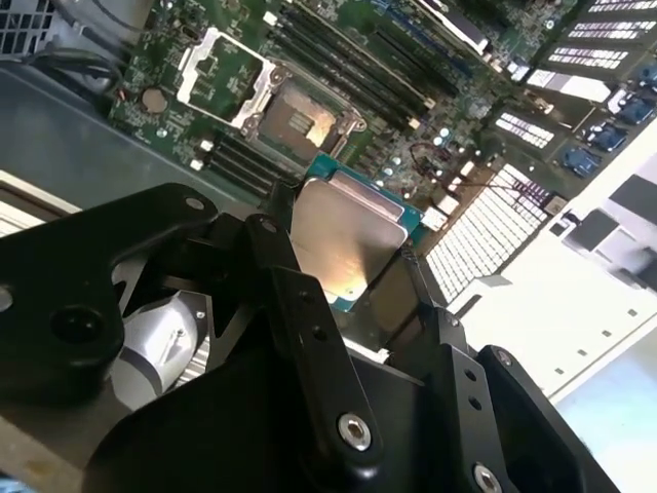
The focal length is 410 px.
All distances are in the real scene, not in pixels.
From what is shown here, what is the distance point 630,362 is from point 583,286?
1703mm

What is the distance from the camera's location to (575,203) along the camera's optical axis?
248 millimetres

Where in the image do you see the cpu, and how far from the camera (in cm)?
(344,236), 14.4 cm

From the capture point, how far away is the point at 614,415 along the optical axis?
195.7 centimetres

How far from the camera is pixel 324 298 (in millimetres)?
89

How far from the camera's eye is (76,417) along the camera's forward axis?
2.25 inches

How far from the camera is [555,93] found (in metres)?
0.302

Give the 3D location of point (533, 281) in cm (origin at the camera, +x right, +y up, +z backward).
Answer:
(24.6, -4.3, -48.4)

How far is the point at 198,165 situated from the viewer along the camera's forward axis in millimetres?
358

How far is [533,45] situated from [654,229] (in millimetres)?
266

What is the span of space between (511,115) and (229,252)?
1.036 feet

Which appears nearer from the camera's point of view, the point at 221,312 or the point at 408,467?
the point at 408,467

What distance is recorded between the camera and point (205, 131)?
36.1 cm

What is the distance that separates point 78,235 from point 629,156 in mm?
276

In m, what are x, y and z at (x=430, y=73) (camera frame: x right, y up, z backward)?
(0.087, 0.146, -0.342)

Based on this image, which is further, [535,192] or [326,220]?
[535,192]

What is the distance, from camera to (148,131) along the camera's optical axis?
360 mm

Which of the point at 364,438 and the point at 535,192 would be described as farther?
the point at 535,192
